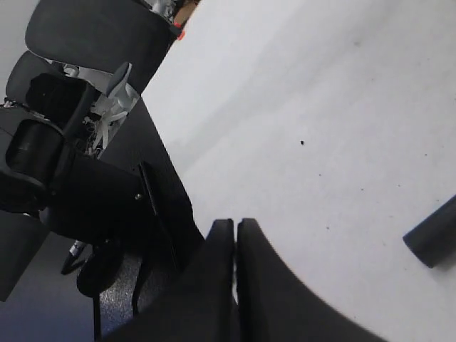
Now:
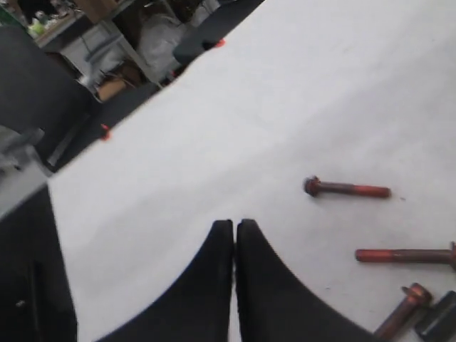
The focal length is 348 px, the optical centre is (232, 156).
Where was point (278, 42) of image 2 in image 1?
out of view
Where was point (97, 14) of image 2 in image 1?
out of view
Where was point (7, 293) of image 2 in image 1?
[122, 186]
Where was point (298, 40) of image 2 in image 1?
out of view
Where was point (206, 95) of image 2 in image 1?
out of view
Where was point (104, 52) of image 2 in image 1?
out of view
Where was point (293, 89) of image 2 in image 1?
out of view
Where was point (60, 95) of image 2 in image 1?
[138, 29]
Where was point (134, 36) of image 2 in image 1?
out of view
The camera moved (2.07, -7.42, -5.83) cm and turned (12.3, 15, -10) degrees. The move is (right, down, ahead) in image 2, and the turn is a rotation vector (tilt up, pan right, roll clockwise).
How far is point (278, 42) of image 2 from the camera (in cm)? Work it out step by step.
In image 1: out of view, so can't triangulate
Depth by eye ≈ 56.8 cm
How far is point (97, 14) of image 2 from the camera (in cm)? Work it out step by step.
In image 1: out of view, so can't triangulate
Depth by eye ≈ 213.0 cm
